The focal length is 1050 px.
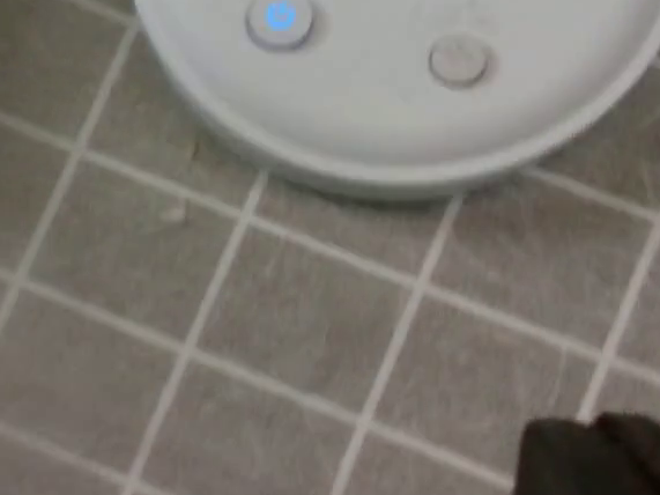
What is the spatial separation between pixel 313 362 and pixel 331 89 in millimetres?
71

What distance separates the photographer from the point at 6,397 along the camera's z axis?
0.266 m

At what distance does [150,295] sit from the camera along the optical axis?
0.271 m

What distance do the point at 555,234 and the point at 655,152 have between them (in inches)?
1.30

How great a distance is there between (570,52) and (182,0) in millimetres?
91

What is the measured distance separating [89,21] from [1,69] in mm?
27

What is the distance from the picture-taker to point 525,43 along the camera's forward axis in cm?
24.9

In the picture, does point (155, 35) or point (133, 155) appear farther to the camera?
point (133, 155)

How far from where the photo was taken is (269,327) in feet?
0.890

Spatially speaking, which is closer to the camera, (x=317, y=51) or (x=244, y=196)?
(x=317, y=51)

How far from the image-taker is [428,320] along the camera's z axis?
0.274m

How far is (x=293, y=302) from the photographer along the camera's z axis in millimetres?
272

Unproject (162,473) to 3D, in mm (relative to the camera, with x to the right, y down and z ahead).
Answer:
(-43, 58, 266)

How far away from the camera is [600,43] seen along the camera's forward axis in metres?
0.250

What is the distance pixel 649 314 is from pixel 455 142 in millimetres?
71

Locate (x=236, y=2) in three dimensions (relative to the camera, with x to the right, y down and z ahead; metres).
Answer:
(-0.022, -0.058, 0.247)

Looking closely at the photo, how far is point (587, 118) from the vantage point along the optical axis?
0.826 ft

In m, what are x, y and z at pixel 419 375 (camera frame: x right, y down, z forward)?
(0.022, 0.033, 0.272)

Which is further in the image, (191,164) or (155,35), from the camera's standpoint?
(191,164)

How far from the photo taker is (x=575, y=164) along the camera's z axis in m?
0.279
